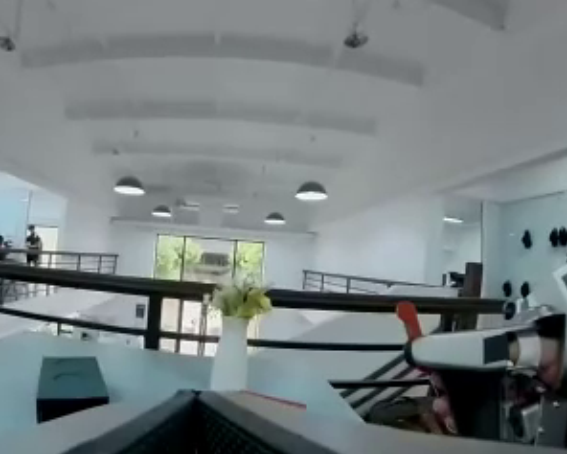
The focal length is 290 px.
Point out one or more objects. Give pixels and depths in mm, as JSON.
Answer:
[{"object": "box", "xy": [71, 387], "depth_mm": 439}]

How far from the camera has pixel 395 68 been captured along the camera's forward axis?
12.446 feet

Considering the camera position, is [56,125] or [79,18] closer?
[79,18]

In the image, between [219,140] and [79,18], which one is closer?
[79,18]

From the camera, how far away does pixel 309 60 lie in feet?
12.175

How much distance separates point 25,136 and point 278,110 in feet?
13.338

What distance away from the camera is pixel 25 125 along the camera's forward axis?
10.265ft

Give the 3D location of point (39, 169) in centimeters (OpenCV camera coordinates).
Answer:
(-388.0, -106.9, 359.9)

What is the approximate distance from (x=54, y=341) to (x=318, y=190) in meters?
4.447

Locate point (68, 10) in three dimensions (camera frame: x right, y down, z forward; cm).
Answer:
(-214.2, -253.3, 223.4)

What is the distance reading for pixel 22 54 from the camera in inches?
101.25

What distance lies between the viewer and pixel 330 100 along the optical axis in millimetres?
4519

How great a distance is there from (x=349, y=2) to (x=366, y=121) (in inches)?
95.78

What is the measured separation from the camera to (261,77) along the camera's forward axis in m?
3.947

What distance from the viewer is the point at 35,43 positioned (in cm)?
248.6

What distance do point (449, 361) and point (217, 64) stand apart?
420.2 centimetres

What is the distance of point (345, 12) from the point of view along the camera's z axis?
2.932 m

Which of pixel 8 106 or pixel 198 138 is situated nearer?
pixel 8 106
